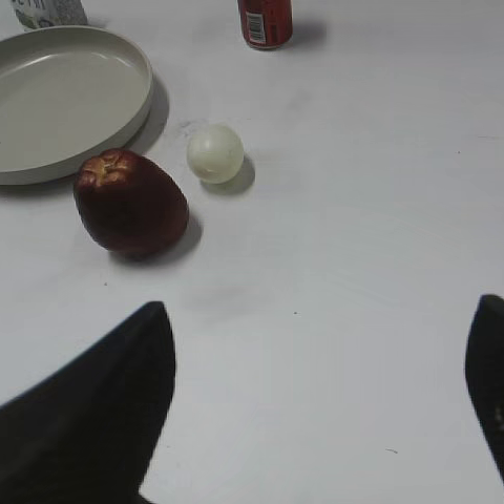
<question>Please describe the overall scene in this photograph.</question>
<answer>A white surface holds a shallow, pale round dish at the upper left, with a dark reddish-brown, fruit-like object and a small whitish ball beside it. Part of a red can and part of another printed item are visible along the top edge. Two dark gripper fingers extend into view from the lower left and the right.</answer>
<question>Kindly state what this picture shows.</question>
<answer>The picture shows a few items, including a round dish, a fruit-like object, a whitish ball and part of a can, on a white surface in front of a dark gripper.</answer>
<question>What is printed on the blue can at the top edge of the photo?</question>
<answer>The can is red; a barcode is visible.</answer>
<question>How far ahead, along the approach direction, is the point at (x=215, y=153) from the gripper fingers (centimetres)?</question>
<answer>around 29.5cm</answer>
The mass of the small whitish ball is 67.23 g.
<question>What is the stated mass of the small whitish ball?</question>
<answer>The stated mass of the ball is 67.23 g.</answer>
